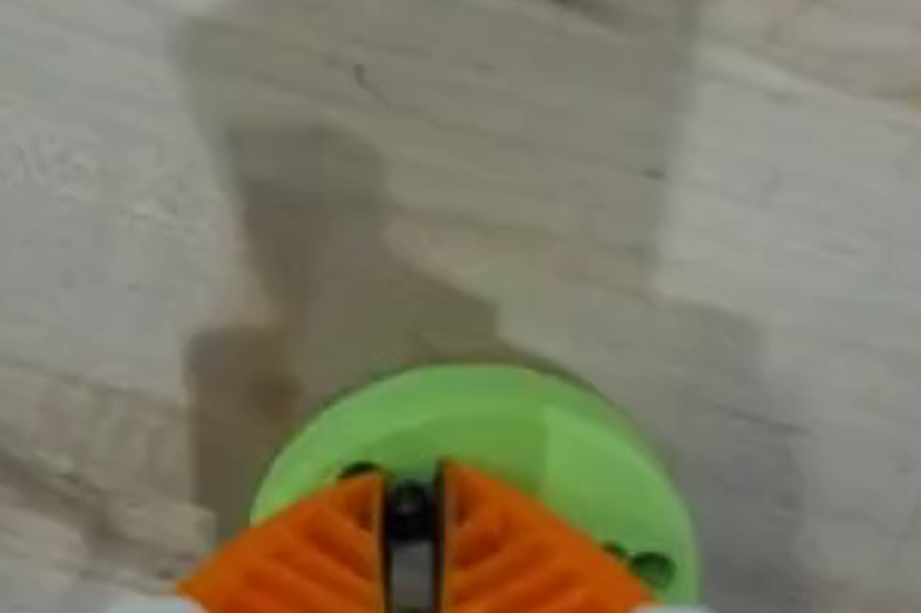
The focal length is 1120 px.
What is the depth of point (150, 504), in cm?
22.5
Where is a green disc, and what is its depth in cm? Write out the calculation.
Location: (504, 419)
Endpoints: (306, 427), (682, 502)
Apparent size = √((682 - 306)² + (502 - 427)²) = 383 px
True size ≈ 7.0 cm
Distance = focal length · true size / apparent size = 1120 · 7.0 / 383 = 20.5 cm
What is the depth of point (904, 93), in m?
0.19
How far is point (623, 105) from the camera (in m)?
0.19
